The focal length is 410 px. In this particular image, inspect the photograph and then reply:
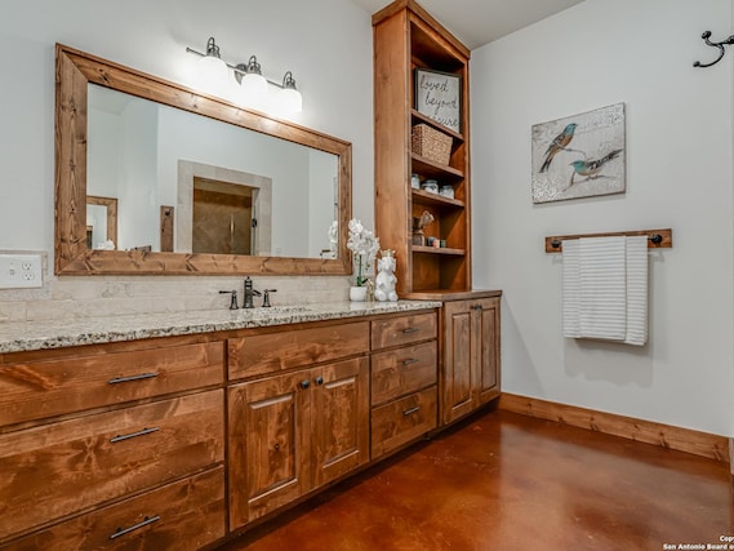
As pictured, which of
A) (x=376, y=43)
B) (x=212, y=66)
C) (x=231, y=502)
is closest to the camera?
(x=231, y=502)

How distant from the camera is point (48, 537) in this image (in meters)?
1.08

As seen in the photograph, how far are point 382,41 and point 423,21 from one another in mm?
310

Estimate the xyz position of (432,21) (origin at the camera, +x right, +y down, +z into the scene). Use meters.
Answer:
(0.46, -1.79, 2.87)

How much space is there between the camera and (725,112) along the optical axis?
7.46 feet

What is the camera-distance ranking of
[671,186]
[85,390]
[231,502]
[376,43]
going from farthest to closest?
[376,43] > [671,186] > [231,502] > [85,390]

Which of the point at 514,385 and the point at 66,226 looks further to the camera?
the point at 514,385

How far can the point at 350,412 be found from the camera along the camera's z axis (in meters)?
1.89

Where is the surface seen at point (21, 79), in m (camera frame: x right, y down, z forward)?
(-1.24, -0.70, 1.44)

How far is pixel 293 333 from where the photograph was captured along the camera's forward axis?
165 centimetres

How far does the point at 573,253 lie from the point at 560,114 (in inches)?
38.9

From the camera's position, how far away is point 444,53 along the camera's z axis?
3.10 meters

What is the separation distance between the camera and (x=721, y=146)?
2.28 metres

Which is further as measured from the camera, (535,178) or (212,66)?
(535,178)

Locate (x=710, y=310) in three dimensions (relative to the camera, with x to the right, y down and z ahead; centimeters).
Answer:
(193, 20, 232)

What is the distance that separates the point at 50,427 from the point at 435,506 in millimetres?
1483

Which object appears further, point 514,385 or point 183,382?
point 514,385

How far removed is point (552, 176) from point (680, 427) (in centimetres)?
173

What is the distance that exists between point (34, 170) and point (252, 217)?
908mm

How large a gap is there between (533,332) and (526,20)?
7.39 ft

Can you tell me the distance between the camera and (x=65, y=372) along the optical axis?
1.10 m

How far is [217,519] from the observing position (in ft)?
4.61

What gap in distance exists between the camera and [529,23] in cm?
300
